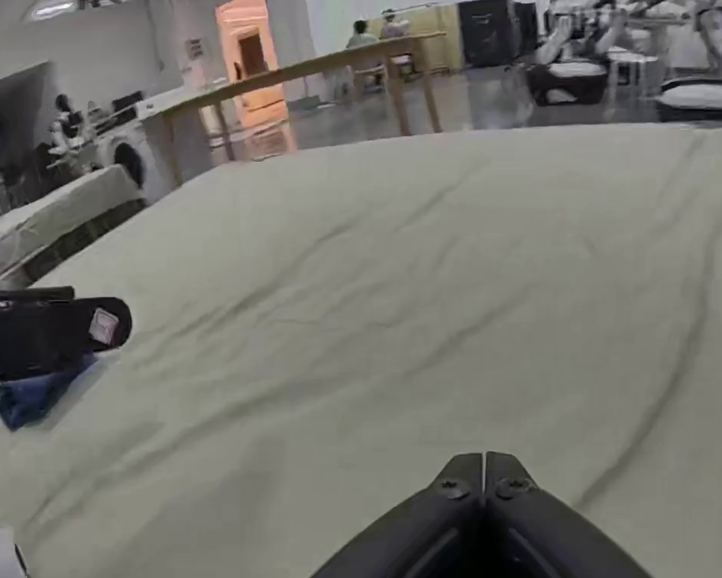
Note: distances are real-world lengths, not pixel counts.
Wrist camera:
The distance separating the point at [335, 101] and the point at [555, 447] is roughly 734.1 centimeters.
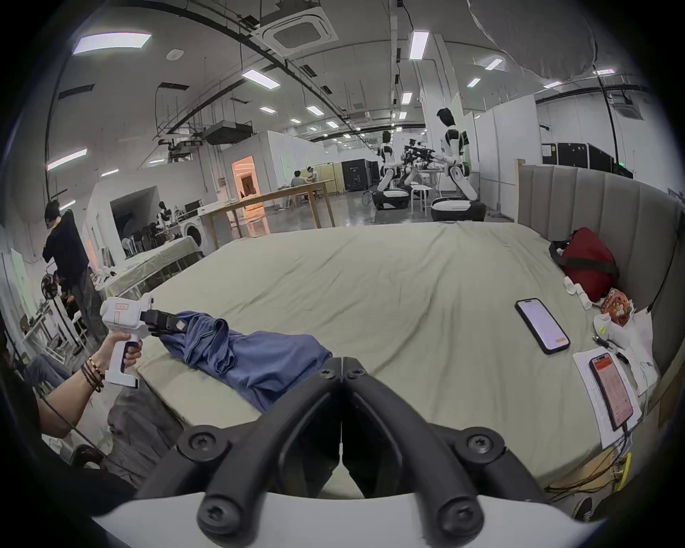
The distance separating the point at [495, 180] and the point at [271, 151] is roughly 673.7 centimeters.
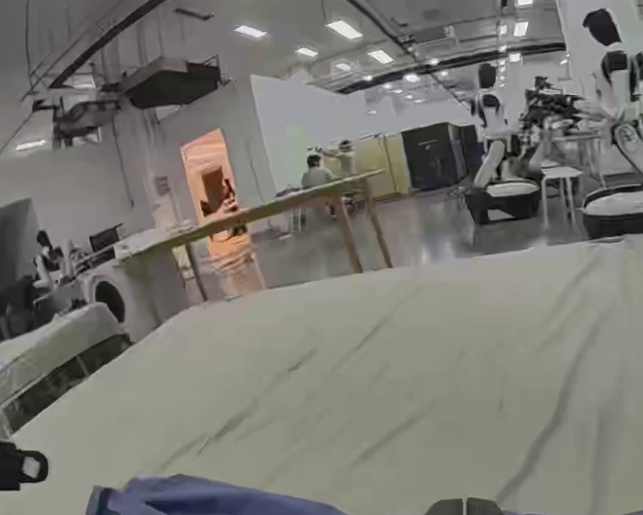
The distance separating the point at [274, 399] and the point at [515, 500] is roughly 43.2 centimeters.
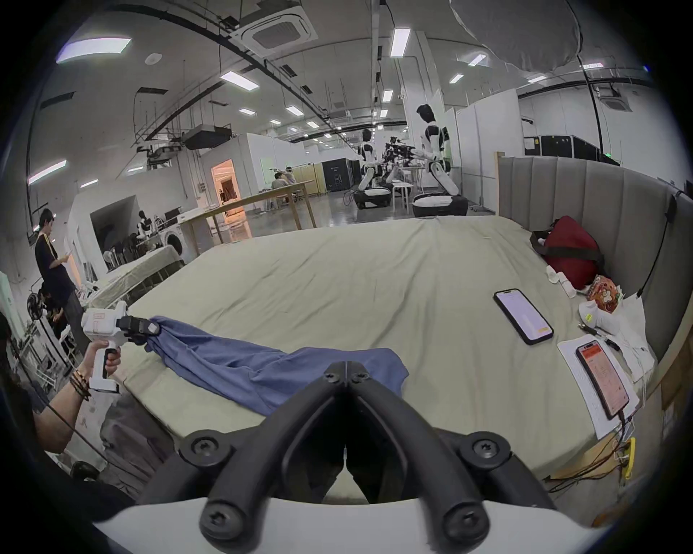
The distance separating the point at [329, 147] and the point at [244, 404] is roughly 901.2 centimeters.
